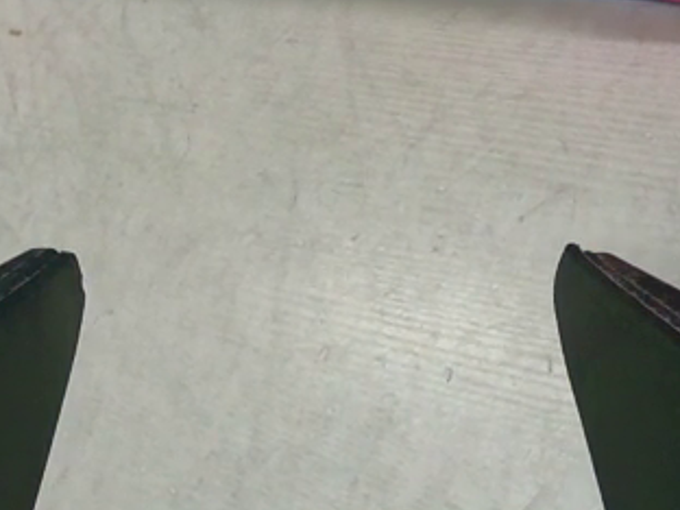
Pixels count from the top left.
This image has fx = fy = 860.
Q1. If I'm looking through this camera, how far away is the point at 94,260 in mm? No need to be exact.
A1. 420

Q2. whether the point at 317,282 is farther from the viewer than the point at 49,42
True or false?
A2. false

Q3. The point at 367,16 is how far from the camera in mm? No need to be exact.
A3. 398

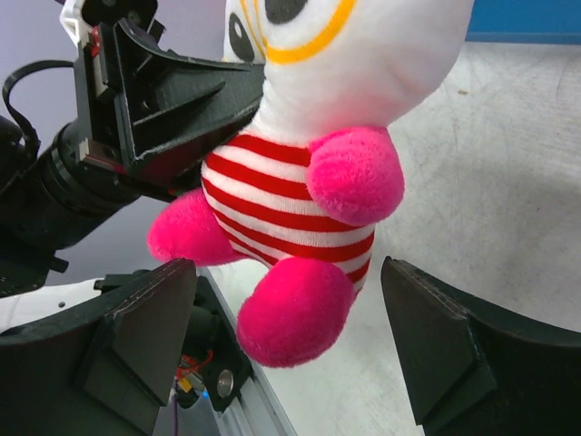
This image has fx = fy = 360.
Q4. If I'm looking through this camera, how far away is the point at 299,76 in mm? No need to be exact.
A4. 111

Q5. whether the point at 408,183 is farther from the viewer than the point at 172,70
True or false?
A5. true

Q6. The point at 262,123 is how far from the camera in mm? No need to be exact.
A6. 135

